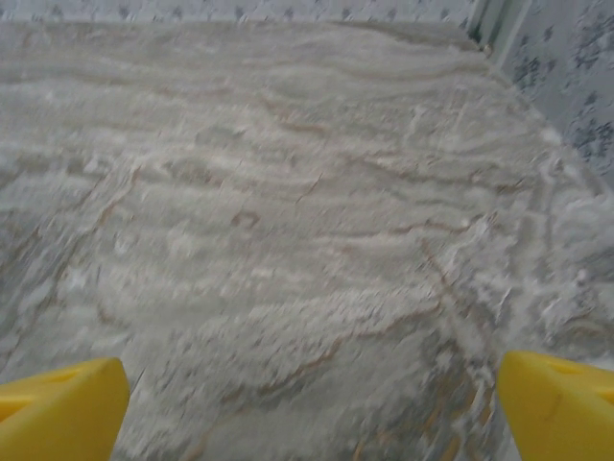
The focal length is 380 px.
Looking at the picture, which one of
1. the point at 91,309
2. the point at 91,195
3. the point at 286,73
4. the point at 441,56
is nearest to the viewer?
the point at 91,309

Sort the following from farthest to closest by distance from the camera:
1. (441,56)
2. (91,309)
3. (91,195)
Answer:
(441,56), (91,195), (91,309)

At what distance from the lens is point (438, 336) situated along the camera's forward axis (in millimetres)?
166

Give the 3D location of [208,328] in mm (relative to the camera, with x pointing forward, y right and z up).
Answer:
(164, -44, -43)

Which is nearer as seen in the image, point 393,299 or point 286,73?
point 393,299

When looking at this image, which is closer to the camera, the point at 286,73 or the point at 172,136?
the point at 172,136

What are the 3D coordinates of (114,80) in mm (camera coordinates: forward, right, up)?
(284, -149, 115)

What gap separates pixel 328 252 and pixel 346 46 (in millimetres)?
232

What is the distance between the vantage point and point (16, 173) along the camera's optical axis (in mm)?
217

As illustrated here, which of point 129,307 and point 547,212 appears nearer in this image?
point 129,307

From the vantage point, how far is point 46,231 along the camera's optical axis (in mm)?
193

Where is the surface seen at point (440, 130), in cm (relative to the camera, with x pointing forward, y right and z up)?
(26.3, 9.3, 7.0)

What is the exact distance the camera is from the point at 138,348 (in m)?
0.157

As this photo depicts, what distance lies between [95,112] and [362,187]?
0.191 m

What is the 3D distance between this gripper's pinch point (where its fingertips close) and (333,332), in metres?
0.073

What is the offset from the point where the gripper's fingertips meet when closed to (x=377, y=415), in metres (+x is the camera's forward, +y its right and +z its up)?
(0.051, 0.026, -0.036)

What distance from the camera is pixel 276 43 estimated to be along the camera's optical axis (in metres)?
0.338

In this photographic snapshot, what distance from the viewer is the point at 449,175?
0.233 m

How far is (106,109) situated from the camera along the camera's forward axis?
0.260 meters

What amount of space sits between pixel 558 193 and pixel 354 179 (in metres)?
0.125

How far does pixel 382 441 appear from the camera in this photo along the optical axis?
5.47 inches

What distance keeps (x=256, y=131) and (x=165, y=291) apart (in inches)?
5.00

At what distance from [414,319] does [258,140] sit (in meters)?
0.149

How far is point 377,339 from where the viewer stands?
6.45 inches

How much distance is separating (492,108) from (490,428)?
23.3 centimetres

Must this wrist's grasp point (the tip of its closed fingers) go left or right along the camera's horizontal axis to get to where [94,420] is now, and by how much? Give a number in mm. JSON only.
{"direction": "left", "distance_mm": 48}

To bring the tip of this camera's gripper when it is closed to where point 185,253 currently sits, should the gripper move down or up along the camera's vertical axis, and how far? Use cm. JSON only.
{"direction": "up", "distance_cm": 2.4}
